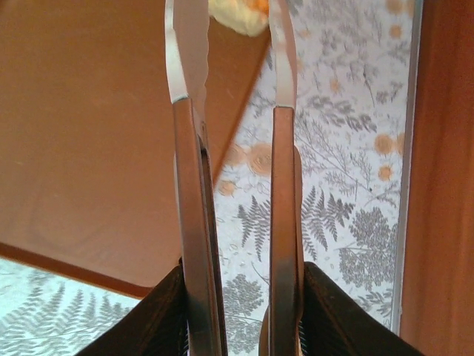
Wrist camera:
How far above or below the gripper's pointing line is the fake bread in the wrist camera image?
Options: 9.0 centimeters up | 9.0 centimeters down
9.0 centimeters up
Estimate the left/right move needed to align the gripper with the brown board located at column 89, row 215.
Options: 15.5 centimeters to the left | 15.5 centimeters to the right
15.5 centimeters to the left
What distance along the pointing axis separates the jaws from the brown board located at column 89, row 215?
Options: 10.3 centimeters | 6.0 centimeters | 3.5 centimeters | 17.5 centimeters
17.5 centimeters
What's the approach-axis offset to the fake bread from the fingertips?
Options: 28.8 centimeters | 54.4 centimeters | 15.2 centimeters
28.8 centimeters
